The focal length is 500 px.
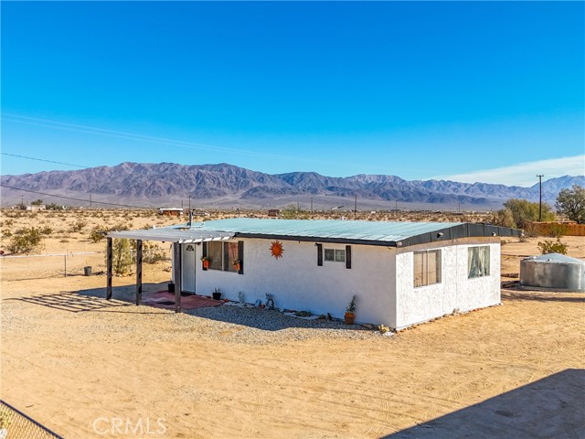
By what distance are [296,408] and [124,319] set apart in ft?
28.1

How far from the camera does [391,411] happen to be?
8273 millimetres

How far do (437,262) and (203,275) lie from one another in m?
8.82

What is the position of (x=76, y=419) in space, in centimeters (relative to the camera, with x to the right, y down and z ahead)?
(-343, 317, 789)

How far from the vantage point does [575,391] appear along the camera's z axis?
9.05 meters

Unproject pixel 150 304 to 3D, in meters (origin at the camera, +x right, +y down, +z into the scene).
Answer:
(-5.08, 3.02, 17.77)

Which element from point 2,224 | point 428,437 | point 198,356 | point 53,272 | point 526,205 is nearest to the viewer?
point 428,437

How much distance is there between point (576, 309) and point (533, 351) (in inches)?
254

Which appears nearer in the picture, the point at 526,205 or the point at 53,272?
the point at 53,272

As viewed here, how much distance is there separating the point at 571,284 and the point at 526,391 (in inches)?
532

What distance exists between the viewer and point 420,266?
14.6 meters

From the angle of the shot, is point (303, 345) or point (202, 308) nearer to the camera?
point (303, 345)

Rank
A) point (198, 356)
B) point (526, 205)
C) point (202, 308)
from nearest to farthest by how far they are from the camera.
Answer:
point (198, 356)
point (202, 308)
point (526, 205)

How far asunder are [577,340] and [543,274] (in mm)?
8926

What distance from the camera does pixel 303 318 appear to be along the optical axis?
599 inches

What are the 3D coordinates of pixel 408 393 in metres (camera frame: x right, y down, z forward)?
(2.11, 3.17, 9.05)

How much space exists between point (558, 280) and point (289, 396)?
16.3 metres

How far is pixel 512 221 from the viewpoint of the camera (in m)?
54.0

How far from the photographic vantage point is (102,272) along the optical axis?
25.4m

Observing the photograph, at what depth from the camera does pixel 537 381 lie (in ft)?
31.6

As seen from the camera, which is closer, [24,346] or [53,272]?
[24,346]

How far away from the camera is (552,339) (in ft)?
42.3

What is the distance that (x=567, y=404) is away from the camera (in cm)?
848
